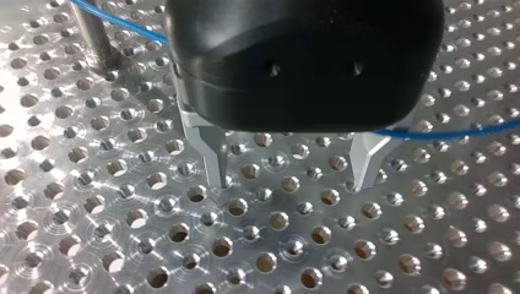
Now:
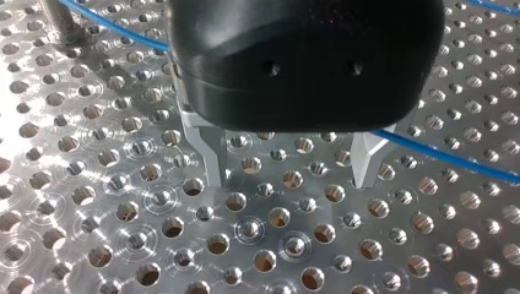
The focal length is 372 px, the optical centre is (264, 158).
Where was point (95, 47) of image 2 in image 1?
[131, 69]
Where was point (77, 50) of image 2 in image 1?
[115, 73]
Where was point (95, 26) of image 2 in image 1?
[130, 48]
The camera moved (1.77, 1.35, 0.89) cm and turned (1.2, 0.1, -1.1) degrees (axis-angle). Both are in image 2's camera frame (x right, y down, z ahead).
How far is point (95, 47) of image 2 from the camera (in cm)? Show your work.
Match in image 1: (131, 69)
Lens distortion: small
With the camera's turn undone = (131, 69) rotated by (-1.2, -0.1, 1.1) degrees = (133, 75)
Parallax in x = 133 - 95 = 38 px
Pixels from centre = 133 - 264 = -131 px
Depth = (focal length * move right - pixels from centre * move ahead) / parallax = (372 * 1.77 - (-131) * 0.89) / 38 = (658.44 - (-116.59)) / 38 = 775.03 / 38 = 20.4 cm
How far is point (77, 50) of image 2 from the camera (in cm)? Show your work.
Match in image 1: (115, 73)
Lens distortion: small
With the camera's turn undone = (115, 73) rotated by (-1.2, -0.1, 1.1) degrees = (117, 78)
Parallax in x = 117 - 77 = 40 px
Pixels from centre = 117 - 264 = -147 px
Depth = (focal length * move right - pixels from centre * move ahead) / parallax = (372 * 1.77 - (-147) * 0.89) / 40 = (658.44 - (-130.83)) / 40 = 789.27 / 40 = 19.7 cm
